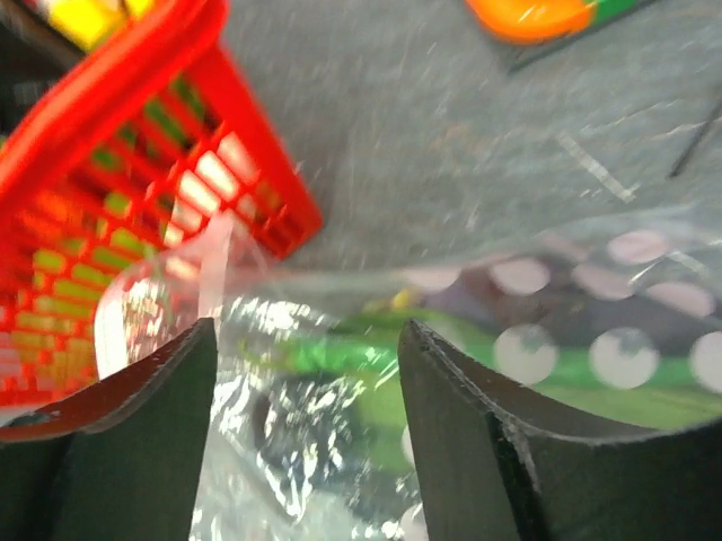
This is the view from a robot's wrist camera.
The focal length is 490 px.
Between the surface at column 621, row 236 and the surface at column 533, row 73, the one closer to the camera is the surface at column 621, row 236.
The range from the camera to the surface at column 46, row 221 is 0.21 metres.
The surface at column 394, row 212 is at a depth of 0.39 metres.
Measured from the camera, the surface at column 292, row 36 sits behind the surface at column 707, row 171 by 0.15 metres.
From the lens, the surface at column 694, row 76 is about 0.36 metres away.
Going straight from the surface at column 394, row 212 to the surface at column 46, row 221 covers 0.25 metres.
